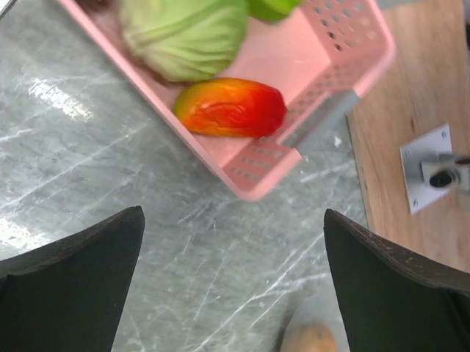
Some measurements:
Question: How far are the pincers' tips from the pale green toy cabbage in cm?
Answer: 14.6cm

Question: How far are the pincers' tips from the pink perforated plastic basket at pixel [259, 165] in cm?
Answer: 13.6cm

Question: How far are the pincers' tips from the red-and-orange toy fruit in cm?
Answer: 14.5cm

